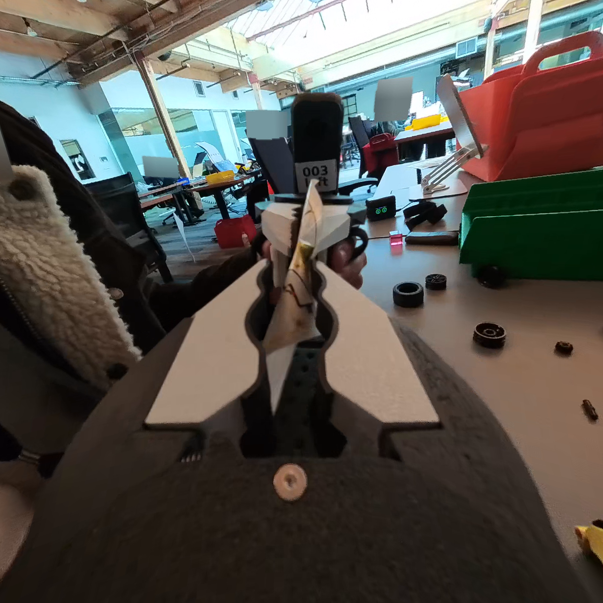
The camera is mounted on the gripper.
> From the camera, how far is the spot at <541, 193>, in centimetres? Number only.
49.8
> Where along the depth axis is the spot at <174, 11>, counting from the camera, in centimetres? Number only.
402.1
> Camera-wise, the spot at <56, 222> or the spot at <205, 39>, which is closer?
spot at <56, 222>
